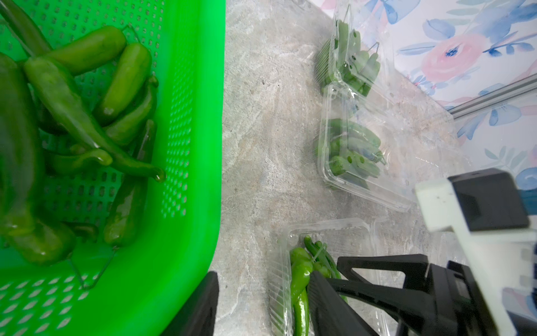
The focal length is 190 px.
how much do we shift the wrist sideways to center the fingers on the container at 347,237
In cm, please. 12.5 cm right or so.
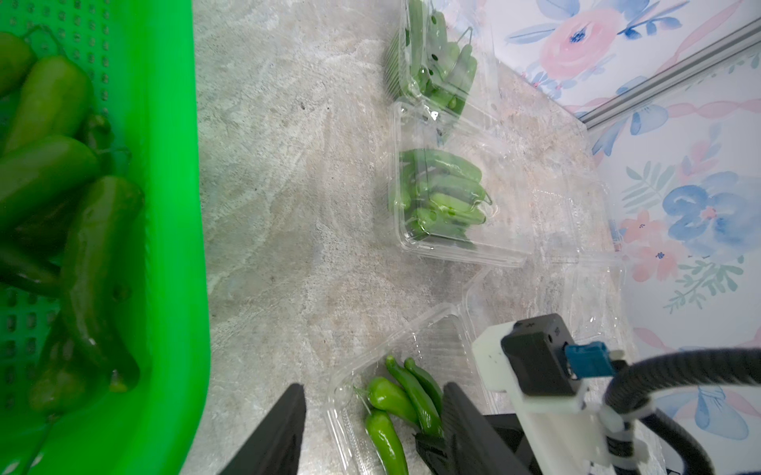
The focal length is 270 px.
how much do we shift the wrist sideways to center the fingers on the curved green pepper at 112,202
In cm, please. 12.7 cm left or so.
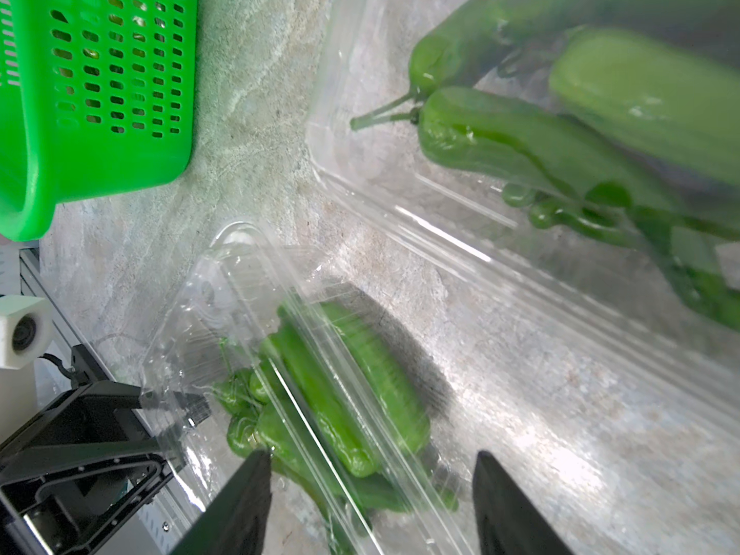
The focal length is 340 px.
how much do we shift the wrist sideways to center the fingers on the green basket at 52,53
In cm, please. 14.8 cm left or so.
